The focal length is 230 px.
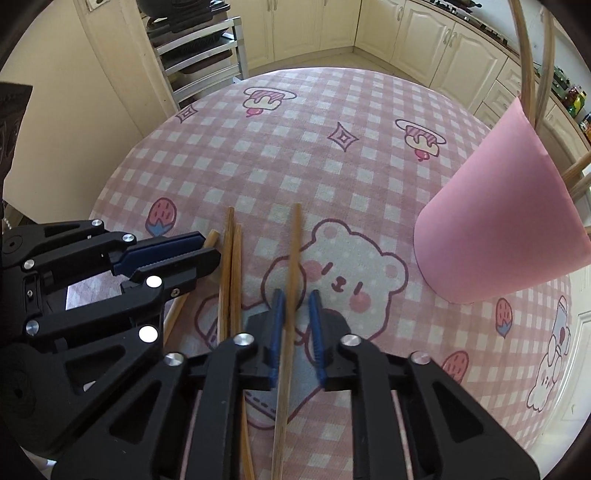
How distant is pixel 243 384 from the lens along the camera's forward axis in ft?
0.220

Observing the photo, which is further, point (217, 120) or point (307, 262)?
point (217, 120)

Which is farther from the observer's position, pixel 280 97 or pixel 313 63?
pixel 313 63

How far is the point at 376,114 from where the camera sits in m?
0.179

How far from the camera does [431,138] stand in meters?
0.171

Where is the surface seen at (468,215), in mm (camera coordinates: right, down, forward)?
(78, -11, 81)

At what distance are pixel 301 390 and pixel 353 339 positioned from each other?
0.186ft

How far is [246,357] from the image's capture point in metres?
0.073

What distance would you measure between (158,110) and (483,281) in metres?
0.377

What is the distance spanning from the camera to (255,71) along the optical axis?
48.49 inches

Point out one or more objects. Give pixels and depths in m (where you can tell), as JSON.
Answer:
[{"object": "metal rack", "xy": [203, 51]}, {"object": "single brown wooden chopstick", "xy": [291, 266], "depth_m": 0.130}]

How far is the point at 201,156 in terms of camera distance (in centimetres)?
16.0

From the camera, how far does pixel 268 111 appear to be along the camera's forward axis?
17.8 centimetres

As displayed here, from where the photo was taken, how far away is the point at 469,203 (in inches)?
3.11

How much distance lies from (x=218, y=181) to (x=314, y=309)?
0.108 meters

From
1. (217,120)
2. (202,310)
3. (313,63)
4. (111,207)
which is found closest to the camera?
(202,310)

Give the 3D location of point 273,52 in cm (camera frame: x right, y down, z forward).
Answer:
(-14.4, -129.1, 116.4)

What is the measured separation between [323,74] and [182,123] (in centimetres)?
16.0
